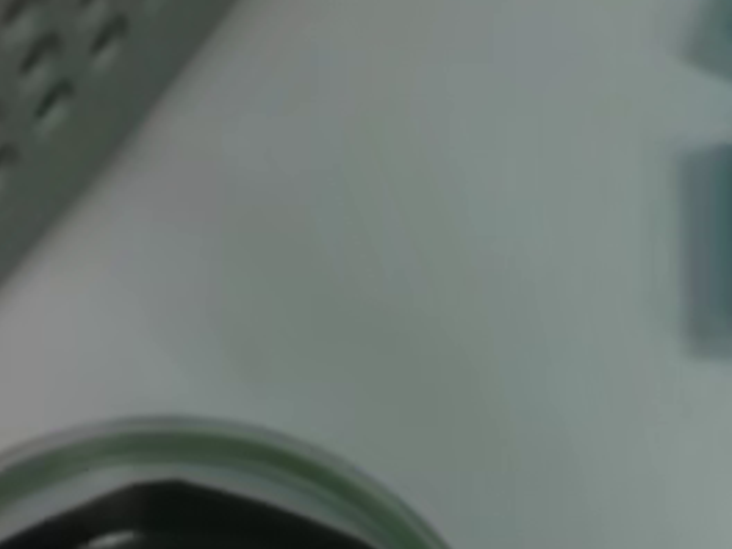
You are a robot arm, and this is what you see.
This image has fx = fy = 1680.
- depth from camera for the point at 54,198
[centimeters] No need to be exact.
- Roughly 22 cm
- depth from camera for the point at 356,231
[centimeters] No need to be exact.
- Roughly 24 cm
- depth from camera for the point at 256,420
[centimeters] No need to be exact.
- Roughly 22 cm
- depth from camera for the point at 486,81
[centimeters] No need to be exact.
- Roughly 25 cm
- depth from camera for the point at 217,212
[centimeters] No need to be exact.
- Roughly 24 cm
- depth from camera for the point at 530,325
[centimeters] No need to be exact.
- Roughly 23 cm
